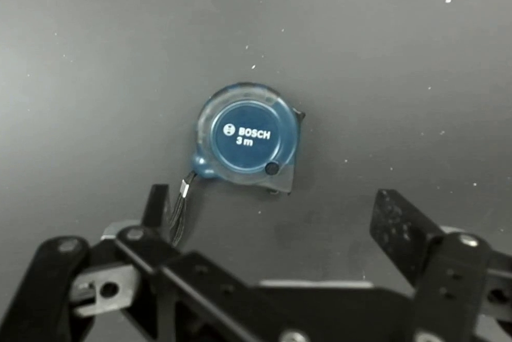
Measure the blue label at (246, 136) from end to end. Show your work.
Real size ~ 4.0 cm
Opposite edges: (242, 102), (250, 171)
Size in the image = sqrt((250 - 242)**2 + (171 - 102)**2) = 69 px
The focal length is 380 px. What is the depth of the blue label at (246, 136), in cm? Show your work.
Distance = focal length * real size / size in the image = 380 * 4.0 / 69 = 22.0 cm
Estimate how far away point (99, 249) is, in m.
0.115
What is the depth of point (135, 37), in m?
0.247
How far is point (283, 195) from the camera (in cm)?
25.5
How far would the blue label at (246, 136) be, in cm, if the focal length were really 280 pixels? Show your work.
Distance = focal length * real size / size in the image = 280 * 4.0 / 69 = 16.2 cm
